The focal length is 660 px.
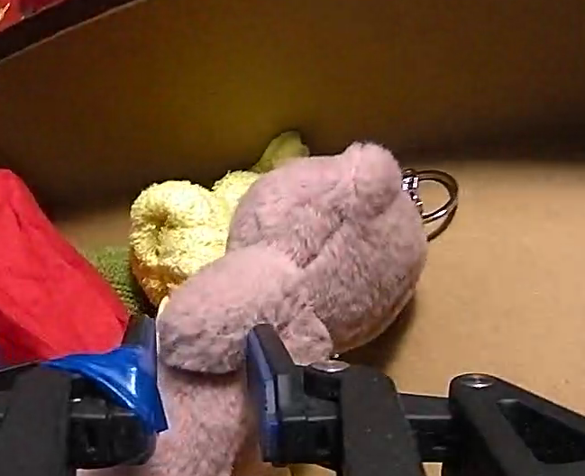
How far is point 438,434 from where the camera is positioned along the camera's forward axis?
0.309 ft

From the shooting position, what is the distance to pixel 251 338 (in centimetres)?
13.5

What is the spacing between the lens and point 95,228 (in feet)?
1.072

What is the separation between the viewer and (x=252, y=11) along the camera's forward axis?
0.763ft

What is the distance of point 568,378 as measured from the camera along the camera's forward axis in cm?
20.2

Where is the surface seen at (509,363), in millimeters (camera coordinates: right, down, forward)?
(73, 42, 214)

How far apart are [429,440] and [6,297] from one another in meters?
0.177

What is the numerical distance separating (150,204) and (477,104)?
12.9cm

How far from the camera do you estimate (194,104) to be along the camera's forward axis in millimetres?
273

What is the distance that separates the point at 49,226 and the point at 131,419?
178 millimetres

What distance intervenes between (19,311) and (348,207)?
0.121 m

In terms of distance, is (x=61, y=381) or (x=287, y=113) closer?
(x=61, y=381)

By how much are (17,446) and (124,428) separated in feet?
0.092

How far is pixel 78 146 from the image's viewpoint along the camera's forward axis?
0.992 ft

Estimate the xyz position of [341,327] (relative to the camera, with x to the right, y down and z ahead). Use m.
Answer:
(0.014, 0.025, 0.190)

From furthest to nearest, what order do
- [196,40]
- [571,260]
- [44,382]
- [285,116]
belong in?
[285,116]
[196,40]
[571,260]
[44,382]

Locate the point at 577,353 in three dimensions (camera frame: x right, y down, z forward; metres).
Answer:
(0.093, 0.039, 0.204)

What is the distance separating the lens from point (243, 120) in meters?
0.277

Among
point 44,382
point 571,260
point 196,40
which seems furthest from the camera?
point 196,40

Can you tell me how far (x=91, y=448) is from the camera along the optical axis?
0.311 feet

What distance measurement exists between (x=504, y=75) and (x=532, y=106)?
0.019m

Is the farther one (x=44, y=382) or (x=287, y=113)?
(x=287, y=113)
